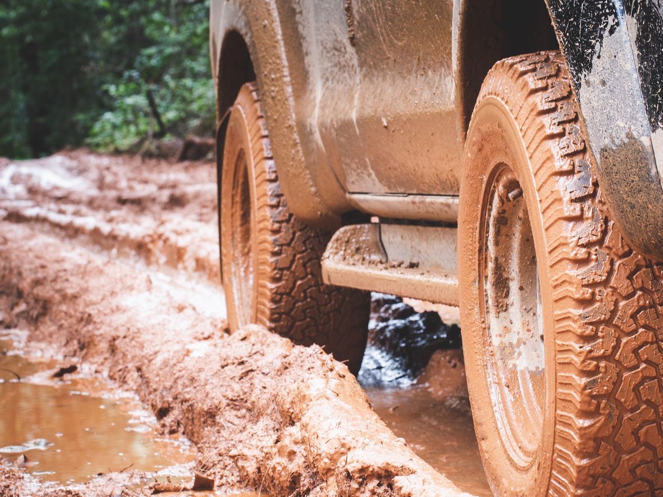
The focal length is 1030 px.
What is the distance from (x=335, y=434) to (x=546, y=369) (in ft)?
2.76

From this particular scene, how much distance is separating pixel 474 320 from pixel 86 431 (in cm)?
215

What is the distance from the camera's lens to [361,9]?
3581 mm

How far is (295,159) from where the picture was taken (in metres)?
4.42

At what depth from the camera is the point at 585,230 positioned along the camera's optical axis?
7.65 ft

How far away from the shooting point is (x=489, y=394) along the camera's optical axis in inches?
112

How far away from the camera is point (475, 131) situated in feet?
9.25

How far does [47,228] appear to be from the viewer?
42.3ft

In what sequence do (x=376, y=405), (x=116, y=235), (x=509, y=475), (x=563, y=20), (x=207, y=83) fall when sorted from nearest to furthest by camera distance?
(x=563, y=20) < (x=509, y=475) < (x=376, y=405) < (x=116, y=235) < (x=207, y=83)

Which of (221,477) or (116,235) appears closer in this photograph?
(221,477)

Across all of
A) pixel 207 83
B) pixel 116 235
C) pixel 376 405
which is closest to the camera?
pixel 376 405

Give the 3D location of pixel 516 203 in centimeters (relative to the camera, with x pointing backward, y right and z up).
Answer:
(-277, 49, 12)

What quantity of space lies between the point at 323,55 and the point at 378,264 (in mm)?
863

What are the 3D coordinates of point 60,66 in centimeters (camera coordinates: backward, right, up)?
(-2877, -757, 508)

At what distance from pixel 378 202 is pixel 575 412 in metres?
1.70

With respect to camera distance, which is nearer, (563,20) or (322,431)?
(563,20)

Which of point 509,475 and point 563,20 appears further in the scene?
point 509,475

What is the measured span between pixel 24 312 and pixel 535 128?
5697 millimetres

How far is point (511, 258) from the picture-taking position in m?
2.85

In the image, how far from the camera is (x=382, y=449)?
289cm

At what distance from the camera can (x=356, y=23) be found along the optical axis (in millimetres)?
3668

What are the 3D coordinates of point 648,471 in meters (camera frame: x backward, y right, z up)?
(-2.34, 0.72, -0.51)

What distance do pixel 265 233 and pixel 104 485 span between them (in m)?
1.56
